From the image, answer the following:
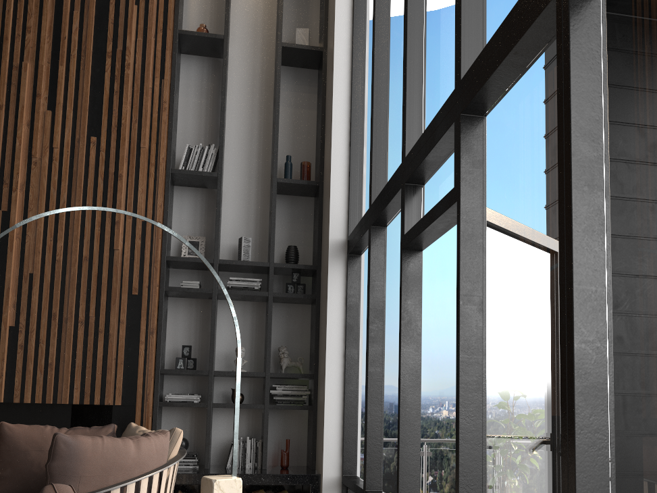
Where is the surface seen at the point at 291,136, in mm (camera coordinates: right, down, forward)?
(-375, -1088, 6258)

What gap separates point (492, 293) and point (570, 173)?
791 millimetres

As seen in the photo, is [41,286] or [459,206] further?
[41,286]

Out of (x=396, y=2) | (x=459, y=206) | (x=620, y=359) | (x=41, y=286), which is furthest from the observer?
(x=41, y=286)

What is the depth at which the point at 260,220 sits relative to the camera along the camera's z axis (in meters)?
5.98

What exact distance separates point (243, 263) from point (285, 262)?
0.54 metres

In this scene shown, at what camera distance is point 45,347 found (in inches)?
193

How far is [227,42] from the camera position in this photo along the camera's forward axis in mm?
6019

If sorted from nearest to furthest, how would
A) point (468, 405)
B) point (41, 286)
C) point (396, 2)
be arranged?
point (468, 405) → point (396, 2) → point (41, 286)

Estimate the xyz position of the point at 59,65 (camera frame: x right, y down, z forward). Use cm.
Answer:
(-234, -154, 549)

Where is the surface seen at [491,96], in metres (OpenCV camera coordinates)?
(0.68, -0.61, 2.61)

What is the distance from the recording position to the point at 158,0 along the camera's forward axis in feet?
19.2

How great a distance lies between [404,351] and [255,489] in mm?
2698

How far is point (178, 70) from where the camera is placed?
6.09 meters

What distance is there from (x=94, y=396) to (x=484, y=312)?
12.0 ft

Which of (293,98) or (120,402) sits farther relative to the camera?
(293,98)

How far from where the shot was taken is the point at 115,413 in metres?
4.86

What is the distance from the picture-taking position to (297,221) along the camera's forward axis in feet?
19.8

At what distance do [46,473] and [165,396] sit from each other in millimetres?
2669

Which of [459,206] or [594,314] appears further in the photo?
[459,206]

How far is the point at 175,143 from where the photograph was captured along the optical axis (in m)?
6.00

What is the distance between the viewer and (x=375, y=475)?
3932mm

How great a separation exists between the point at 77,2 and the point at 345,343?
12.6 ft
